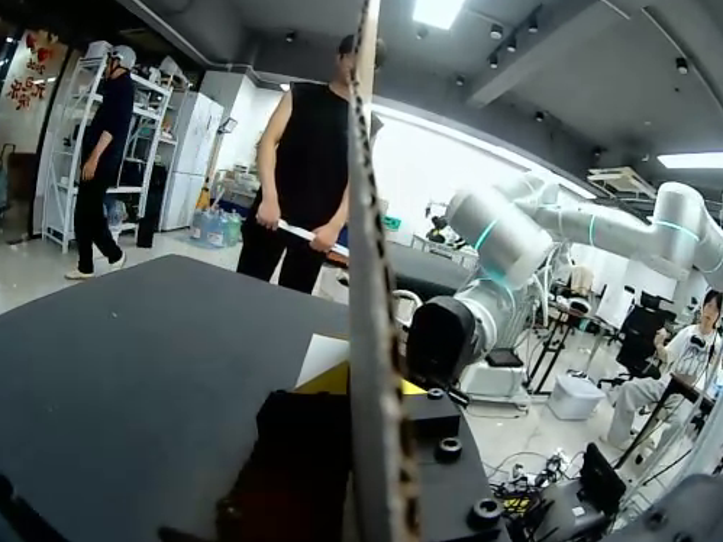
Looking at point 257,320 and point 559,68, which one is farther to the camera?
point 559,68

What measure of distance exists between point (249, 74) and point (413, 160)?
3.057 metres

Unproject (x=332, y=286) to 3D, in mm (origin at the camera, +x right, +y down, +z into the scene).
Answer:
(-242, 127, 2549)

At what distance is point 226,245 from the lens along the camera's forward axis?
366.8 cm

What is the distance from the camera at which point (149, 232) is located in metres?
2.796

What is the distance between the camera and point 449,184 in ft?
15.291

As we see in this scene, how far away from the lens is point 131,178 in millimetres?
2691

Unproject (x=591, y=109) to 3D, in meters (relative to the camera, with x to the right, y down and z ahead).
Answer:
(3.285, -2.225, 2.954)

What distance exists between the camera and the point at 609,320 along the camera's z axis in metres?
2.281

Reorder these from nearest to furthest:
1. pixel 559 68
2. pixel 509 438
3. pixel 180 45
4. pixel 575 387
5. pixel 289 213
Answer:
pixel 289 213 < pixel 509 438 < pixel 575 387 < pixel 559 68 < pixel 180 45

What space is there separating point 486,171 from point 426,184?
42.69 inches

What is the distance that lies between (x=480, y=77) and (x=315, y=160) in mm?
3728

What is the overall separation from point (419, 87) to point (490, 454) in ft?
15.478

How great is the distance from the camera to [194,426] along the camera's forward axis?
246 millimetres

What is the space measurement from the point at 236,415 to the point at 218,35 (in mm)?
4923

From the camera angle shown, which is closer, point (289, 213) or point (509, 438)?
point (289, 213)

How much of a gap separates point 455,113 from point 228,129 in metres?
3.423

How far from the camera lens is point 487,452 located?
51.88 inches

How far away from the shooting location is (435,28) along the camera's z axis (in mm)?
2706

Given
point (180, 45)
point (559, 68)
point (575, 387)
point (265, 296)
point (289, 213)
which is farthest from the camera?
point (180, 45)

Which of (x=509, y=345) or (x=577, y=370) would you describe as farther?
(x=577, y=370)

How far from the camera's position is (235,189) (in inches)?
168.22

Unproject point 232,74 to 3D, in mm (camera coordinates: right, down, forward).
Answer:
(-2058, -3083, 3803)
